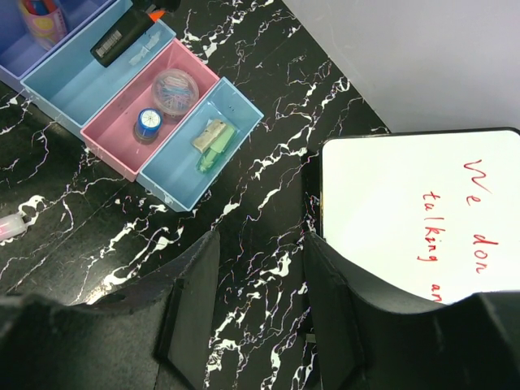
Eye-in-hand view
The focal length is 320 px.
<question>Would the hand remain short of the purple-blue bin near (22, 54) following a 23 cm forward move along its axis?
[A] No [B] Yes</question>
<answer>B</answer>
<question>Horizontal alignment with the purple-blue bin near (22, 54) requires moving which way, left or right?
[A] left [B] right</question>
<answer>A</answer>
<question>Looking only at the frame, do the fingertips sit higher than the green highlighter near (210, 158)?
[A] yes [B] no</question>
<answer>B</answer>
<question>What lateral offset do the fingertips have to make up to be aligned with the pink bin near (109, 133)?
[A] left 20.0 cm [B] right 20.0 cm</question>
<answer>A</answer>
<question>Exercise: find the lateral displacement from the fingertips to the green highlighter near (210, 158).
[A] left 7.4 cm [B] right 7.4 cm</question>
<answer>A</answer>
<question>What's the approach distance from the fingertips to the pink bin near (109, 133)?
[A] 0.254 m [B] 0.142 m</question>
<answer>A</answer>
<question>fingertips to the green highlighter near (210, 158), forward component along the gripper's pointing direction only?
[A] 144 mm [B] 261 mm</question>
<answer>B</answer>
